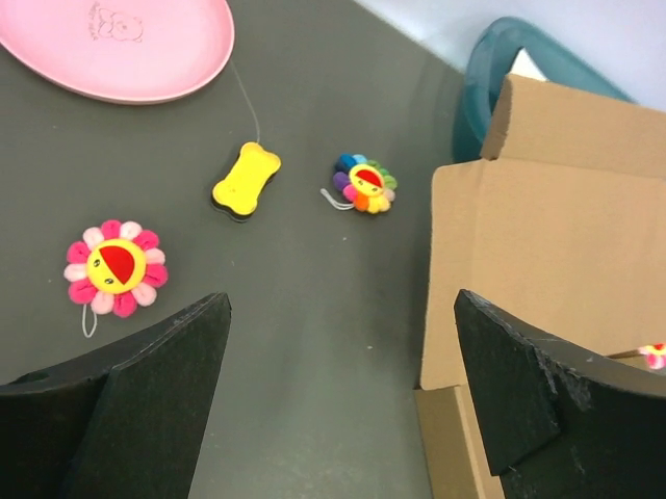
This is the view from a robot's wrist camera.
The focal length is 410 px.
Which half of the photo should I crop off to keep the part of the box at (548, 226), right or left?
Left
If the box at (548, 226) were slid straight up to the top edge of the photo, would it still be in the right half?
Yes
